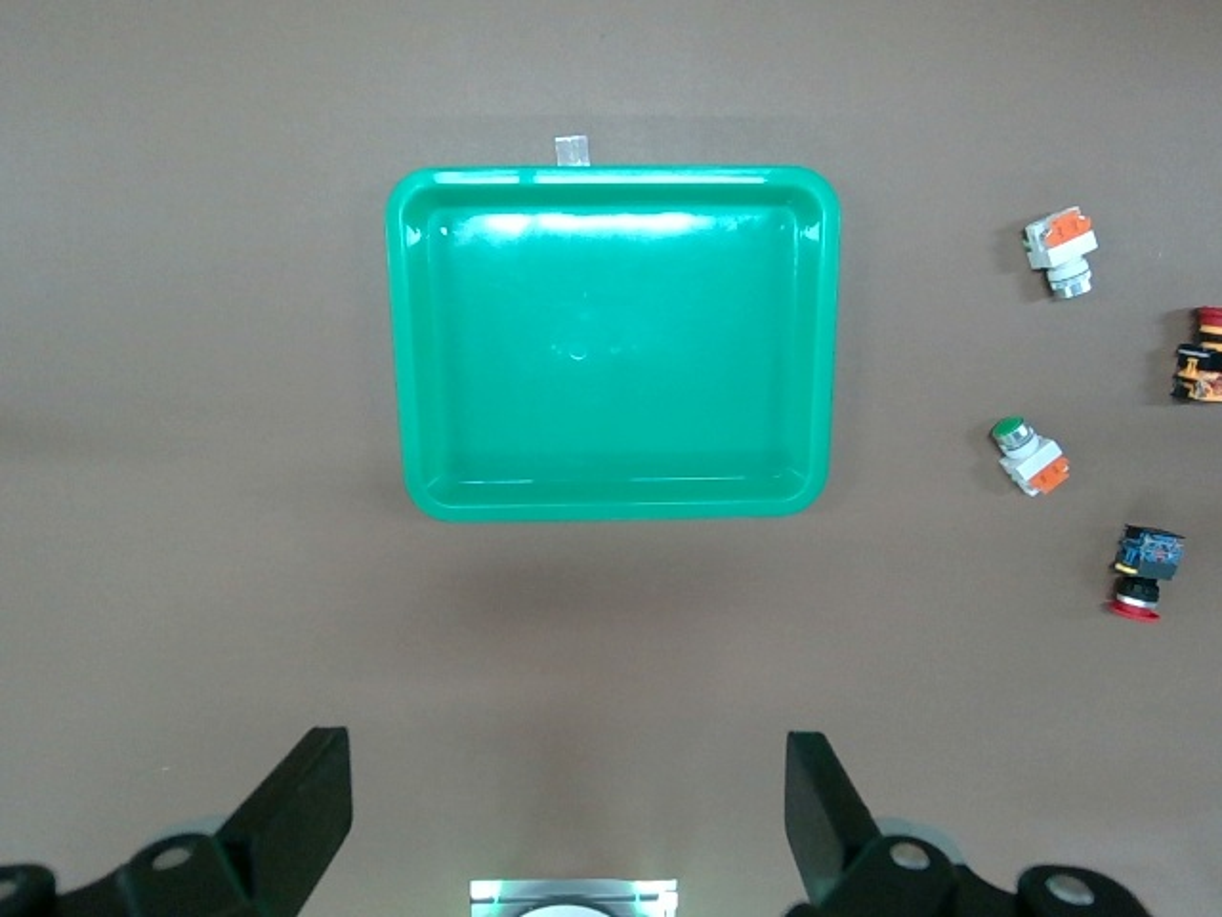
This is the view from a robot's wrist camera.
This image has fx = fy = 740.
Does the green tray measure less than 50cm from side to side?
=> Yes.
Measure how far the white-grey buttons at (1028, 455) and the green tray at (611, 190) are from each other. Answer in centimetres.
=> Approx. 39.6cm.
